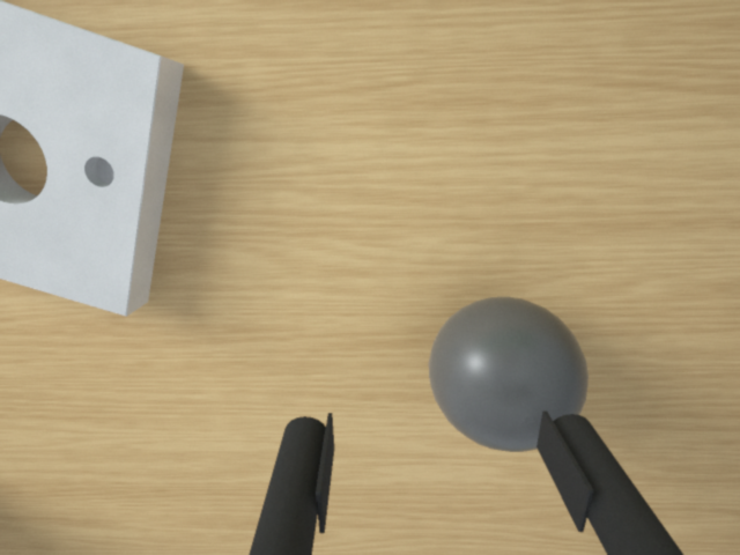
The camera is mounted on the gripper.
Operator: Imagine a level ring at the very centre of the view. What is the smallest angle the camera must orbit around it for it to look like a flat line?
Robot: 71°
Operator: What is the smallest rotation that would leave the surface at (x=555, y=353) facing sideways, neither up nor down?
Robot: 41°
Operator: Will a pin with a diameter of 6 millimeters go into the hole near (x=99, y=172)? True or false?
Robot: true
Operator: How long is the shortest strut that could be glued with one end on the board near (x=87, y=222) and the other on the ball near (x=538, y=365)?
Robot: 142 millimeters
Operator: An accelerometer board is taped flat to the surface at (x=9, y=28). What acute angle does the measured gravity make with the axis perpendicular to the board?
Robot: 0°
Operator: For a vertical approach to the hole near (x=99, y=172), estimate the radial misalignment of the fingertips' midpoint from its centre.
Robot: 156 millimeters
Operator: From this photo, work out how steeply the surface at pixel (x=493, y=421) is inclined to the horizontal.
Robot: 23°
